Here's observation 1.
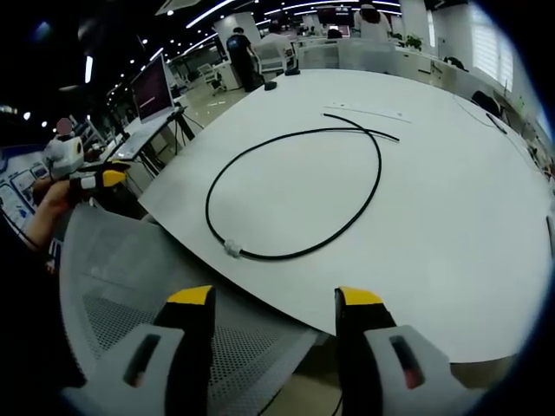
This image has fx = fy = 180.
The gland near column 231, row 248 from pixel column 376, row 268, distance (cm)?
23.2
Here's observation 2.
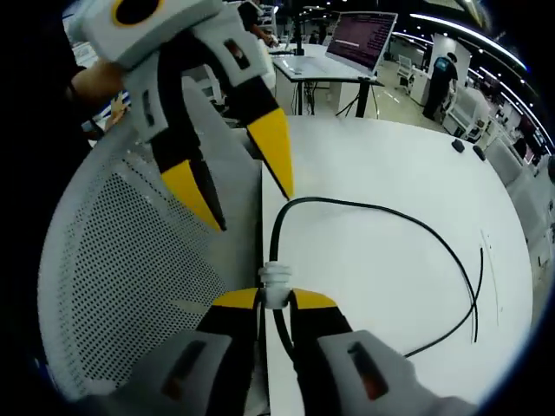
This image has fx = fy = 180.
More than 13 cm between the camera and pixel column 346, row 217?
Yes
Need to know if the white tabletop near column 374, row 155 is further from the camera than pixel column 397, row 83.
No
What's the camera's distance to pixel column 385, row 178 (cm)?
34.4
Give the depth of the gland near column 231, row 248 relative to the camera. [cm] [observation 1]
30.0
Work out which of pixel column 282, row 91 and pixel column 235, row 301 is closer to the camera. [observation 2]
pixel column 235, row 301
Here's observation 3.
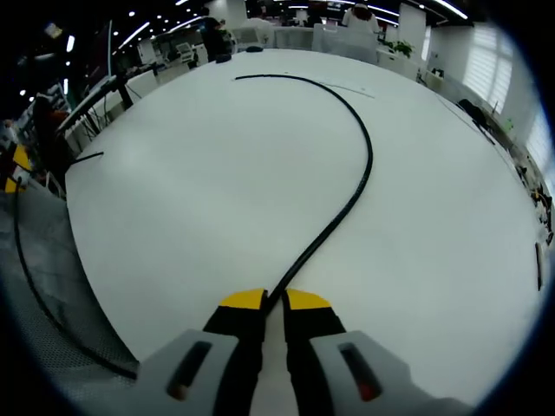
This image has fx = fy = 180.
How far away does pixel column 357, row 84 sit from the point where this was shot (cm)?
37.7
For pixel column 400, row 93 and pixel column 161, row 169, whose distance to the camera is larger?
pixel column 400, row 93
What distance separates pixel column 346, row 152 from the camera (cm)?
21.4
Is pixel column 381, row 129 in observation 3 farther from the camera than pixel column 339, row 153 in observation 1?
No
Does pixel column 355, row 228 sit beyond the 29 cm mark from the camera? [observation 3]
No
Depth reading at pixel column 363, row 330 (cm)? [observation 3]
10.9
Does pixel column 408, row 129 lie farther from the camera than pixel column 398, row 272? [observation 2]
Yes
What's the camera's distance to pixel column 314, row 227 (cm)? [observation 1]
29.2
